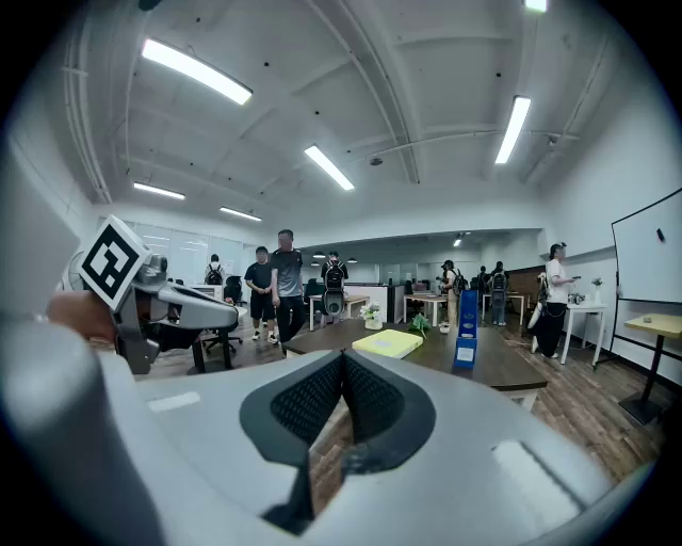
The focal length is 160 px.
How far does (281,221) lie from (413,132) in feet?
16.41

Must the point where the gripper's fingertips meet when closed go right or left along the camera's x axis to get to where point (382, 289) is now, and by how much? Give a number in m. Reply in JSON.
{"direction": "right", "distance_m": 0.865}

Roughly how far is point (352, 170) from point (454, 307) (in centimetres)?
363.9

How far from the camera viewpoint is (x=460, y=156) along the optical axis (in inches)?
88.13

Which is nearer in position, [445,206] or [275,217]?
[445,206]

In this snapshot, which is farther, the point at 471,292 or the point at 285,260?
the point at 285,260

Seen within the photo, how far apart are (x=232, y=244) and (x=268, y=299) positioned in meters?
3.31

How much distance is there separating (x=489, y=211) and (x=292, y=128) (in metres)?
3.99

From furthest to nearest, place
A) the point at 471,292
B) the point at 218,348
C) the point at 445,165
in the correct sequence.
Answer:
the point at 445,165 > the point at 218,348 > the point at 471,292

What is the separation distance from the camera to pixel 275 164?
3088mm

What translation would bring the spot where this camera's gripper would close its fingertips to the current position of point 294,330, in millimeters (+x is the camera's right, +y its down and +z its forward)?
(-656, 751, 1936)

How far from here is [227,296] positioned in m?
1.96

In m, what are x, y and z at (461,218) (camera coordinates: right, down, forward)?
(2.395, -1.063, 2.751)

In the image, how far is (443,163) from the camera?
256.6cm

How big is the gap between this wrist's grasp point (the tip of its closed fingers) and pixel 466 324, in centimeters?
91.1

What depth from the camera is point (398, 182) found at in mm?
3484

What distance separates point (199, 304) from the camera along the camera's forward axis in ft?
0.43

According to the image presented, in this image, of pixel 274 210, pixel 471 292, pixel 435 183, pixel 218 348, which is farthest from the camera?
pixel 274 210

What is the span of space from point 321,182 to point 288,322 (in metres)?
3.47

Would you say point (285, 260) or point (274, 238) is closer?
point (285, 260)

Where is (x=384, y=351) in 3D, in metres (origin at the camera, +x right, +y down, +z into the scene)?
(0.176, 0.355, 0.651)

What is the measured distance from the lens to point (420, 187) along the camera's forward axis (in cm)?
322.2

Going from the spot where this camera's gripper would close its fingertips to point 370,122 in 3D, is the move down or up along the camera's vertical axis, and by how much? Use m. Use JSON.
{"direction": "up", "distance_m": 2.394}

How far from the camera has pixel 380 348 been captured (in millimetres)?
687

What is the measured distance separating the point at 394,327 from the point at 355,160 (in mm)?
2419

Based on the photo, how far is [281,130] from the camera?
7.103 feet

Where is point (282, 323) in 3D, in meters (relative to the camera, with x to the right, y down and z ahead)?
(-0.796, 0.695, 1.968)
